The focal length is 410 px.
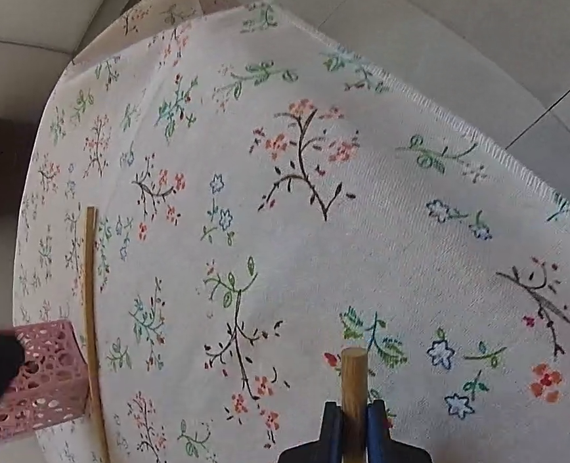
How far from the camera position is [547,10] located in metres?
0.315

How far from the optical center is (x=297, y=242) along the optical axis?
0.158m

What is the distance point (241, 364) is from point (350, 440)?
8.2 centimetres

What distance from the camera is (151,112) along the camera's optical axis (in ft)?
0.794

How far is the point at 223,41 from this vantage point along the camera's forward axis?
209 millimetres

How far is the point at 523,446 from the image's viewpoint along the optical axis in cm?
9.5

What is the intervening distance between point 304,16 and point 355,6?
0.272 feet

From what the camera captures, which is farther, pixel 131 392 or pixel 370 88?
pixel 131 392

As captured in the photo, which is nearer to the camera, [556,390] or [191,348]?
[556,390]

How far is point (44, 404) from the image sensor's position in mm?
276

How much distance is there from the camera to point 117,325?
0.259 metres

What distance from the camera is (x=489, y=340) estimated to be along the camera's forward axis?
107mm

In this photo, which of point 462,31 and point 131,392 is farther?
point 462,31

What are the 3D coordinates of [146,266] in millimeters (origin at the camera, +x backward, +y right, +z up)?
(-233, -83, -18)

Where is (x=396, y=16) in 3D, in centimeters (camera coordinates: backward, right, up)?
(-43.0, 11.9, 26.7)

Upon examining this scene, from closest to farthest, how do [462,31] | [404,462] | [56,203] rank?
[404,462], [56,203], [462,31]

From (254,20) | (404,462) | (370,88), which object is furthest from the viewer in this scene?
(254,20)

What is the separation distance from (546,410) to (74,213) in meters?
0.355

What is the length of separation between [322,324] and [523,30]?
38.4 cm

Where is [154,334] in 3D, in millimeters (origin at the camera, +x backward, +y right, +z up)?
(-225, -78, -57)

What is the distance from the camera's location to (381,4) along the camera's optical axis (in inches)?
17.47

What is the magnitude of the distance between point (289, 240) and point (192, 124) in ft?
0.311

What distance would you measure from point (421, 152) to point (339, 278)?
60 millimetres
